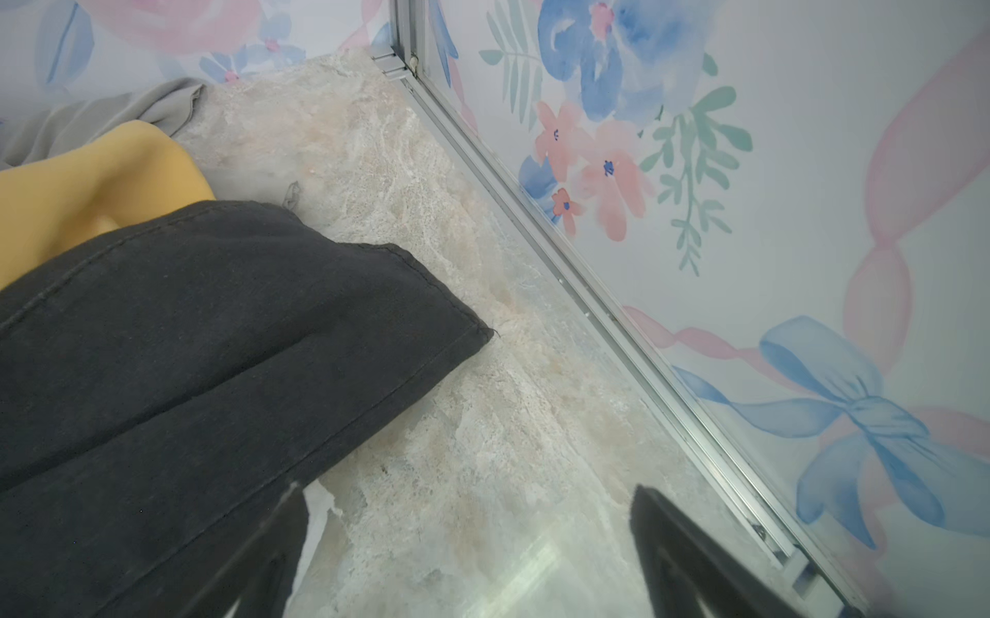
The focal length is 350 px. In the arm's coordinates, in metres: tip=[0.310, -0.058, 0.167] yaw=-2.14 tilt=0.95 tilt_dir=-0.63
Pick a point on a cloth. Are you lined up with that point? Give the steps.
Cloth: at (214, 346)
Where the gripper would land if lowered vertically: (444, 504)
Gap right in the picture ≈ -0.118 m
Gap up in the picture ≈ 0.066 m
Picture right, in the arm's axes = (cos(yaw), sin(yaw)) = (cos(-2.14), sin(-2.14)) = (-0.539, -0.842)
Picture up, in the arm's axes = (-sin(yaw), cos(yaw)) = (0.842, -0.539)
Move = gap right × picture right + gap up × picture up = -0.118 × (-0.539, -0.842) + 0.066 × (0.842, -0.539) = (0.119, 0.064) m
Target = tip + move = (0.310, -0.058) + (0.119, 0.064) = (0.429, 0.006) m
Distance to move = √(0.119² + 0.064²) = 0.135 m
Lined up (within 0.02 m)? 0.135 ≥ 0.02, so no
